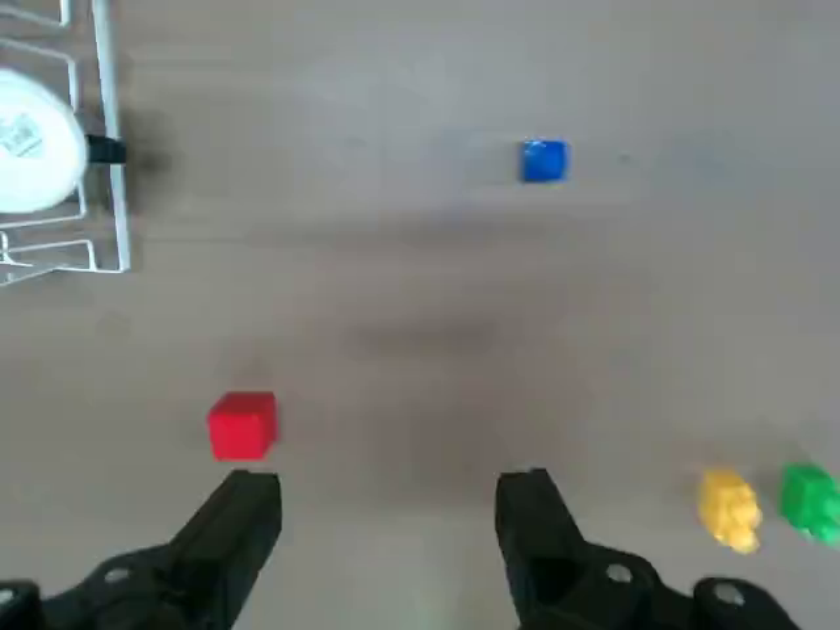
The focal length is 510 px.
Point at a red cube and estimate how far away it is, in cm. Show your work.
Location: (243, 419)
Endpoints: (242, 391), (242, 460)
Apparent size = 460 - 391 = 69 px
Actual size ~ 6.7 cm
Distance = focal length * actual size / apparent size = 510 * 6.7 / 69 = 49.5 cm
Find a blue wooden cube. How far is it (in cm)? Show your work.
Location: (544, 156)
Endpoints: (521, 160), (567, 160)
Apparent size = 567 - 521 = 46 px
Actual size ~ 3.7 cm
Distance = focal length * actual size / apparent size = 510 * 3.7 / 46 = 41.0 cm
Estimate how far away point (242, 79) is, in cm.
42.5
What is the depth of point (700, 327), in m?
0.495
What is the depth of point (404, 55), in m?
0.421
